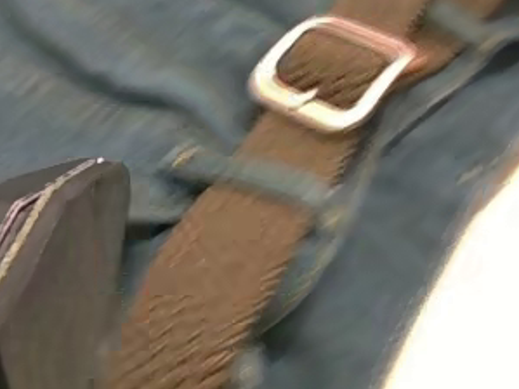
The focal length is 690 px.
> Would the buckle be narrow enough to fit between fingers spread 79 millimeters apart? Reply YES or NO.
YES
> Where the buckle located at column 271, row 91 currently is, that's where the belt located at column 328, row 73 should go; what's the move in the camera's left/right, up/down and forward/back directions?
Left: 20 millimeters, then down: 7 millimeters, then back: 8 millimeters
